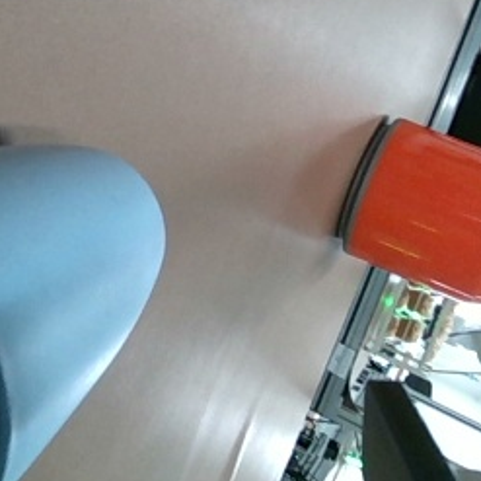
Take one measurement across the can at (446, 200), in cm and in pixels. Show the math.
Actual span ~ 16.5 cm
Endpoints: (416, 281), (468, 144)
Span in pixels = sqrt((468 - 416)**2 + (281 - 144)**2) = 147 px
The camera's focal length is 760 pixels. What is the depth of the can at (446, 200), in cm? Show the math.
Depth = focal length * actual span / span in pixels = 760 * 16.5 / 147 = 85.3 cm
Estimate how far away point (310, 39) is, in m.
0.508
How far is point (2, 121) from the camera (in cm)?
23.4
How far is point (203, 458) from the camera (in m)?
0.694
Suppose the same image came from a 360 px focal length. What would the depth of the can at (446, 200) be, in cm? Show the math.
Depth = focal length * actual span / span in pixels = 360 * 16.5 / 147 = 40.4 cm
